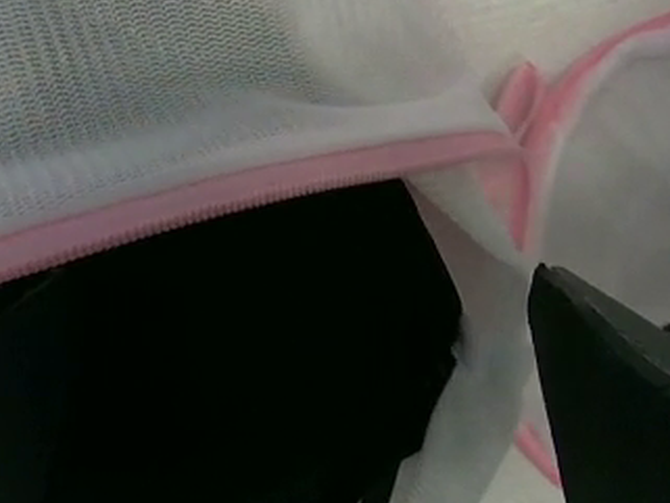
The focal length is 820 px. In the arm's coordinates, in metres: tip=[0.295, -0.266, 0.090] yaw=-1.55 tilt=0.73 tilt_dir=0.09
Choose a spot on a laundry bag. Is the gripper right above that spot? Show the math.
Laundry bag: pixel (101, 42)
Going straight down, the gripper lands at: (334, 245)
Error right in the picture ≈ -0.028 m
Error up in the picture ≈ 0.044 m
Picture right, in the arm's axes = (cos(yaw), sin(yaw)) = (cos(-1.55), sin(-1.55)) = (0.021, -1.000)
Picture up, in the arm's axes = (-sin(yaw), cos(yaw)) = (1.000, 0.021)
Move = error right × picture right + error up × picture up = -0.028 × (0.021, -1.000) + 0.044 × (1.000, 0.021) = (0.043, 0.029) m
Target = tip + move = (0.295, -0.266) + (0.043, 0.029) = (0.338, -0.237) m
Distance to move = √(0.043² + 0.029²) = 0.052 m
Lined up (within 0.02 m)? 0.052 ≥ 0.02, so no
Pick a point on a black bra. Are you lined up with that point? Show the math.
Black bra: pixel (247, 334)
Going straight down, the gripper lands at: (334, 245)
Error right in the picture ≈ -0.018 m
Error up in the picture ≈ -0.019 m
Picture right, in the arm's axes = (cos(yaw), sin(yaw)) = (cos(-1.55), sin(-1.55)) = (0.021, -1.000)
Picture up, in the arm's axes = (-sin(yaw), cos(yaw)) = (1.000, 0.021)
Move = error right × picture right + error up × picture up = -0.018 × (0.021, -1.000) + (-0.019) × (1.000, 0.021) = (-0.019, 0.018) m
Target = tip + move = (0.295, -0.266) + (-0.019, 0.018) = (0.276, -0.248) m
Distance to move = √((-0.019)² + 0.018²) = 0.026 m
Lined up (within 0.02 m)? 0.026 ≥ 0.02, so no
